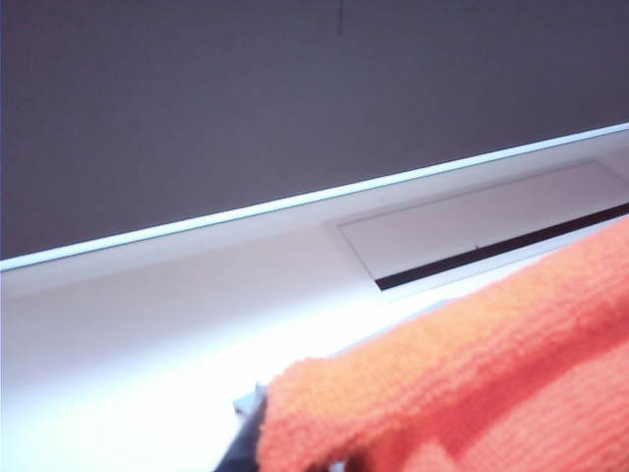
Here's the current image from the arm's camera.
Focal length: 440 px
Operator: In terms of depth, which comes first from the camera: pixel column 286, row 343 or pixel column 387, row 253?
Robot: Pixel column 286, row 343
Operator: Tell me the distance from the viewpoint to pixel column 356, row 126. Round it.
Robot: 0.43m
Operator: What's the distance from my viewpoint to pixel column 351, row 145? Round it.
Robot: 0.45m
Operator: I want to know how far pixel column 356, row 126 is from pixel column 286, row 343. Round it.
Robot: 0.22m
